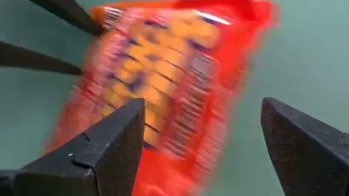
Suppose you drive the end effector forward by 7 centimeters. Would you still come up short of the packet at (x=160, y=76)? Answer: No.
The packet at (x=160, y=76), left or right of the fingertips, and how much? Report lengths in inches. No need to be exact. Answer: left: 1
